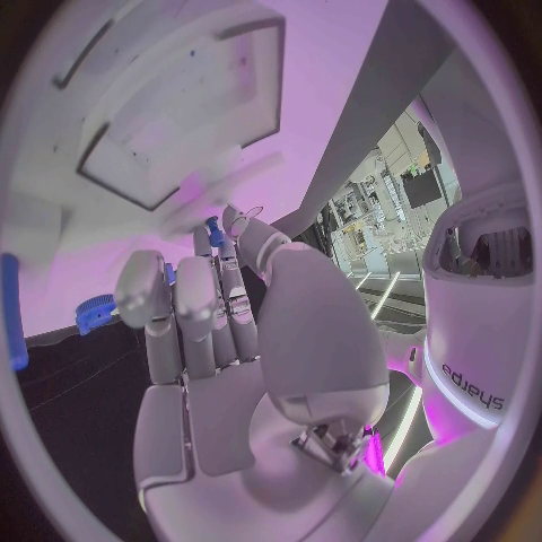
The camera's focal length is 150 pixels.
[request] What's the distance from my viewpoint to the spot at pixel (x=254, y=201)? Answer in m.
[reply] 0.150
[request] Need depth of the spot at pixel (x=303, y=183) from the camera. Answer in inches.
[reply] 6.9
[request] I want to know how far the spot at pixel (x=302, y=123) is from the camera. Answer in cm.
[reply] 8.2
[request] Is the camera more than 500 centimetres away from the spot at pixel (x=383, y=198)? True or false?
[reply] false
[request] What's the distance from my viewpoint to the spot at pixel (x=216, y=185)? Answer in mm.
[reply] 95
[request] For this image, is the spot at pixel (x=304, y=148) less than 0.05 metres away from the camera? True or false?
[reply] false
